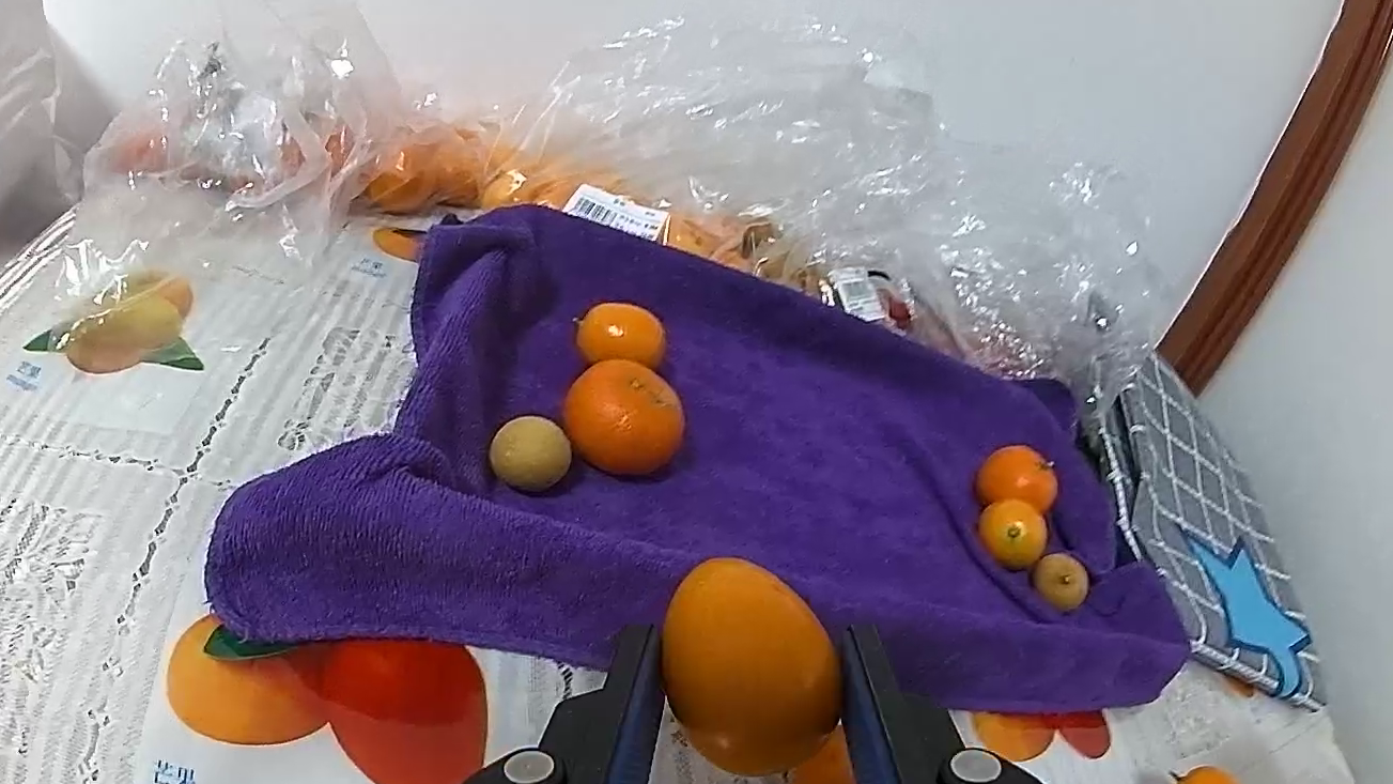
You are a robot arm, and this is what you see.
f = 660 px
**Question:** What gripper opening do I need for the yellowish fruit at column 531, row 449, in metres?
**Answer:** About 0.025 m across.

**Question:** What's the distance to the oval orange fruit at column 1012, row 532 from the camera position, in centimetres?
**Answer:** Its depth is about 27.4 cm.

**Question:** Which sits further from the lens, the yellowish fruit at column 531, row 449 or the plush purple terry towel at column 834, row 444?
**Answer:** The plush purple terry towel.

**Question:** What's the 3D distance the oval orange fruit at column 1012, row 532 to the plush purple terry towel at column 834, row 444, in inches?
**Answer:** Straight line: 3.6 in.

